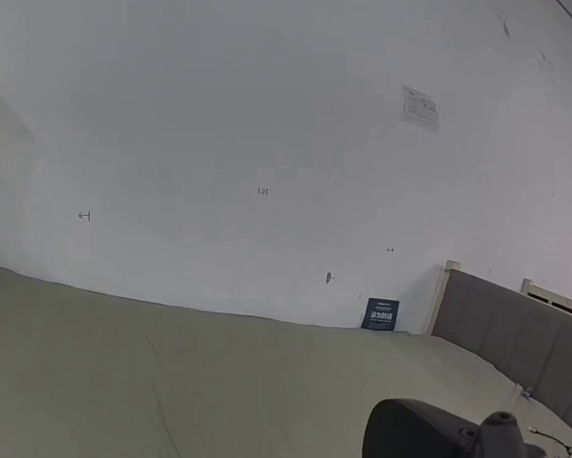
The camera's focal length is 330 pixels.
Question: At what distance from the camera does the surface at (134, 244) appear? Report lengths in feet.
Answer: roughly 3.6 ft

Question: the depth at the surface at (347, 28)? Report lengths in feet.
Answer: roughly 4.1 ft

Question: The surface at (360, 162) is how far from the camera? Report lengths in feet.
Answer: roughly 4.4 ft

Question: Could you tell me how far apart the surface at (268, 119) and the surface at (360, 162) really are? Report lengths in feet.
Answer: roughly 1.3 ft

